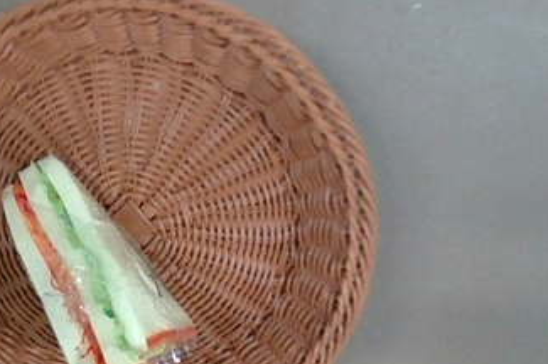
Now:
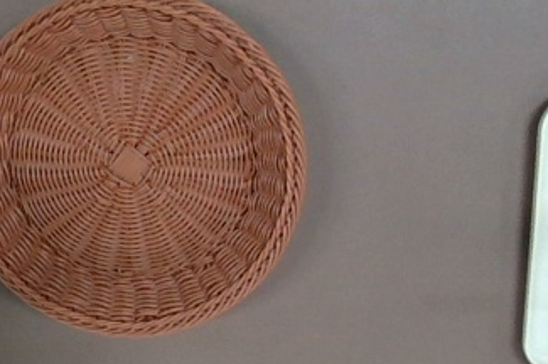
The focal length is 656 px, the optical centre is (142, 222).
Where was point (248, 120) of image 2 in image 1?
[297, 198]
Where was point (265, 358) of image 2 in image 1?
out of view
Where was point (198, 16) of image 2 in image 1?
[265, 47]
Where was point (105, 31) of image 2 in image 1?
[129, 42]
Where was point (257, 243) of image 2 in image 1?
out of view
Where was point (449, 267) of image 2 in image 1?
out of view
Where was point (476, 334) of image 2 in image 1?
out of view
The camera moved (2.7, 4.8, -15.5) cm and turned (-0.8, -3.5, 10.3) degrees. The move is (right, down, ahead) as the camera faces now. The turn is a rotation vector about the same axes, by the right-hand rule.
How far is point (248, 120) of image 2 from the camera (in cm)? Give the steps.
Match in image 1: (297, 198)
Lens distortion: small
Corrected for the turn = (297, 198) rotated by (0.8, 3.5, -10.3) degrees = (332, 157)
Disparity in x = 332 − 248 = 84 px
Pixels from centre = 332 − 142 = 190 px
Depth = (focal length × move right − pixels from centre × move ahead) / disparity = (656 × 2.7 − 190 × (-15.5)) / 84 = (1771.2 − (-2945)) / 84 = 4716.2 / 84 = 56.1 cm
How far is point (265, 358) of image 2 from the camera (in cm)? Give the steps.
Match in image 1: out of view, so can't triangulate
Estimated depth ≈ 63.9 cm
